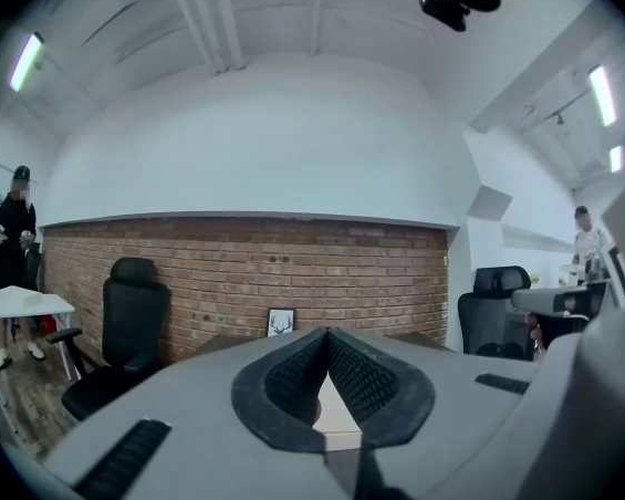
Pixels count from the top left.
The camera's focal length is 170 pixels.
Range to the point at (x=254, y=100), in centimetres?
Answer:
89.9
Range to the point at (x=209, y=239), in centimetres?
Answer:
90.4
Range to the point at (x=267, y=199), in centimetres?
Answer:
79.7
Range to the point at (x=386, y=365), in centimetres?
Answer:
5.9
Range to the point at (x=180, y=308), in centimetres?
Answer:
84.3
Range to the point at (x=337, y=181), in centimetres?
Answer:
81.7
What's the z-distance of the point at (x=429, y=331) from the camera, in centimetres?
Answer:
86.1
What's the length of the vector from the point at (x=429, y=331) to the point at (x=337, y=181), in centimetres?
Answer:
107.2
